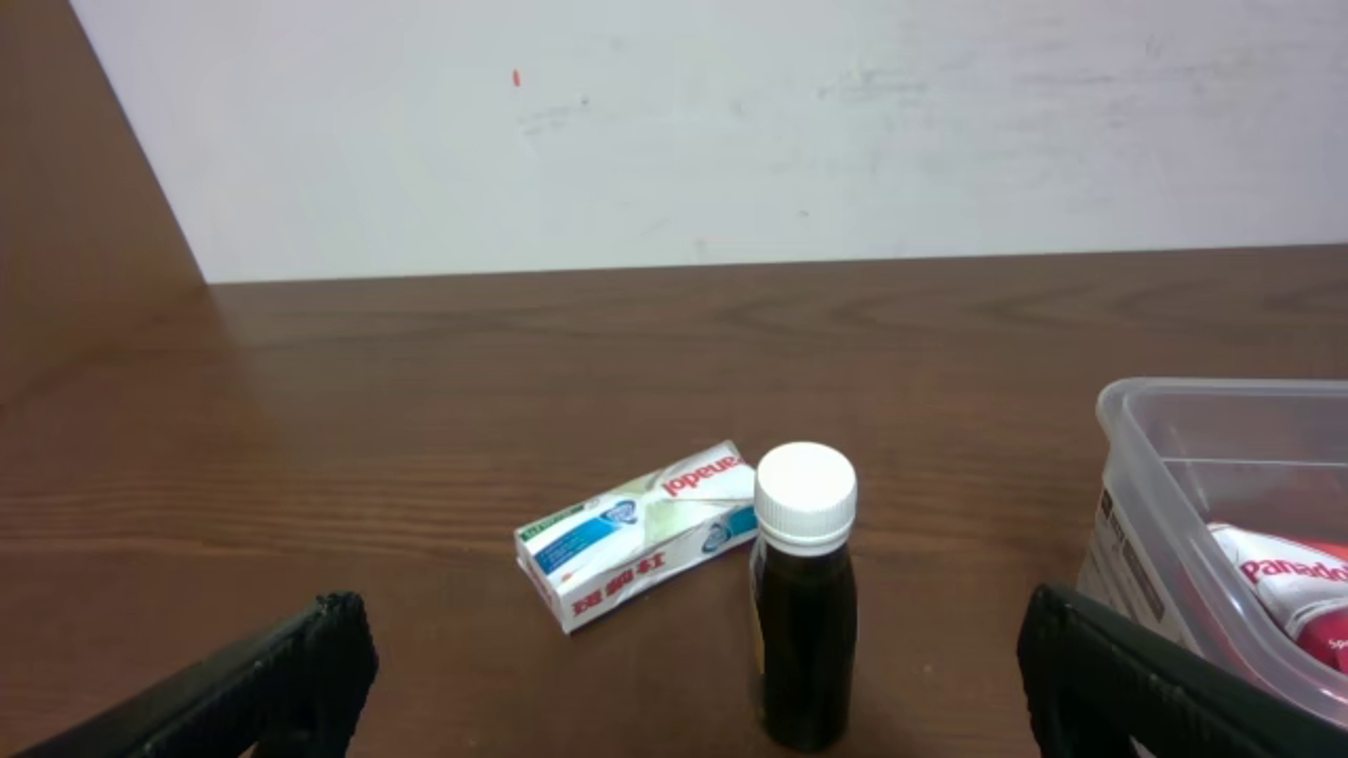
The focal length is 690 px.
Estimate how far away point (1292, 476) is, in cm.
25.3
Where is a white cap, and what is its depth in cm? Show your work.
Location: (807, 476)
Opposite edges: (805, 443), (805, 554)
Span in the image = 554 - 443 = 111 px
Physical span ≈ 3.3 cm
Depth = focal length × physical span / span in the image = 690 × 3.3 / 111 = 20.5 cm
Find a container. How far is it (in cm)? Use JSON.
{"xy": [1228, 449], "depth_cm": 25.0}
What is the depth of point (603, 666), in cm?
27.7
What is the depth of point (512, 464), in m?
0.396
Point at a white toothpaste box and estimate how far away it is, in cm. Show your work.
Location: (616, 544)
Opposite edges: (621, 486), (666, 577)
Span in the image = √((666 - 621)² + (577 - 486)²) = 102 px
Physical span ≈ 4.5 cm
Depth = focal length × physical span / span in the image = 690 × 4.5 / 102 = 30.4 cm
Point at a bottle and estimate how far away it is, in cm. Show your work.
Location: (803, 586)
Opposite edges: (752, 596), (856, 596)
Span in the image = 856 - 752 = 104 px
Physical span ≈ 3.1 cm
Depth = focal length × physical span / span in the image = 690 × 3.1 / 104 = 20.6 cm
